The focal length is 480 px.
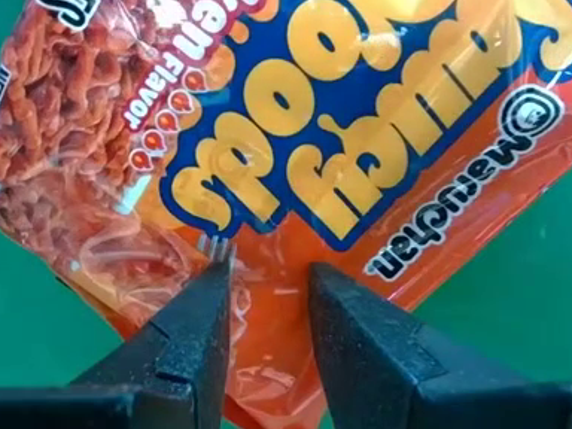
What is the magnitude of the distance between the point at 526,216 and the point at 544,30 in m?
0.055

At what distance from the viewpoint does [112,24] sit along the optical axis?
10.4 cm

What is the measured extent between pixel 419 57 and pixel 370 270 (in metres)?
0.047

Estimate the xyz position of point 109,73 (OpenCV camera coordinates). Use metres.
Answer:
(-0.040, -0.032, 0.107)

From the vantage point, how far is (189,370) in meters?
0.061

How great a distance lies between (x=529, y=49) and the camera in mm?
102

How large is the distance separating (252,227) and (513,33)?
0.218 feet

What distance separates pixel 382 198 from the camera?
0.360 feet

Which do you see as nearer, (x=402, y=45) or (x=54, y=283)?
(x=402, y=45)

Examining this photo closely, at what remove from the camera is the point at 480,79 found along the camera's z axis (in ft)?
0.337

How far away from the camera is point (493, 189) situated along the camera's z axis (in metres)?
0.109

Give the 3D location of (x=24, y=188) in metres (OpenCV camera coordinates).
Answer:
(-0.065, -0.006, 0.115)

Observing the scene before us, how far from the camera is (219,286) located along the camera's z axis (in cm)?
9.0

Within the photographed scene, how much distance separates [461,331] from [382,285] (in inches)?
1.59

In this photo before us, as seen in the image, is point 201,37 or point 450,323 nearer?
point 201,37

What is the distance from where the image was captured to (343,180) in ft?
0.358

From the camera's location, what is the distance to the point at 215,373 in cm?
7.4

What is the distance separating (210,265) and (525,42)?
0.078 metres

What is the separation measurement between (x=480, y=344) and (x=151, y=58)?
0.114 meters

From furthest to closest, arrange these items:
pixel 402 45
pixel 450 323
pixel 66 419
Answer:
pixel 450 323 → pixel 402 45 → pixel 66 419

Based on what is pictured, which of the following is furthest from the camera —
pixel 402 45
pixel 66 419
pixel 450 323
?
pixel 450 323

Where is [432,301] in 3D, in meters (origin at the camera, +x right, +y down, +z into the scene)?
(0.041, 0.025, 0.142)
